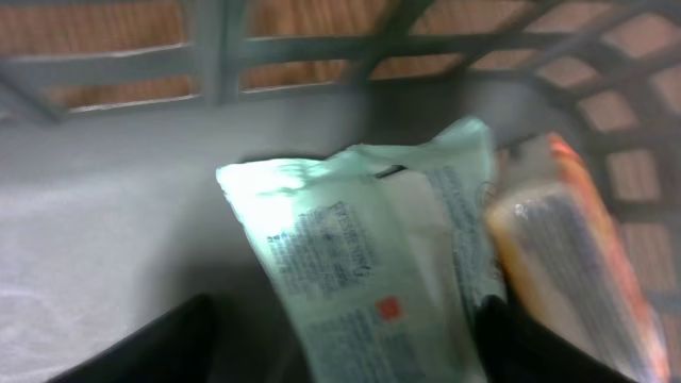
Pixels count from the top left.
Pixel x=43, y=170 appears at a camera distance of 0.085 m.
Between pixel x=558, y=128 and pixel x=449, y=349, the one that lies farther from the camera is pixel x=558, y=128.
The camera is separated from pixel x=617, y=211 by 0.136 m.
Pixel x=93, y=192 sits 0.091 m from the camera.
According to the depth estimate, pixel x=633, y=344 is 0.092 m from the camera.
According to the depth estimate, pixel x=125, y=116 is 0.090 m from the camera.
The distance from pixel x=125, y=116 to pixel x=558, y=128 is 0.155 m.
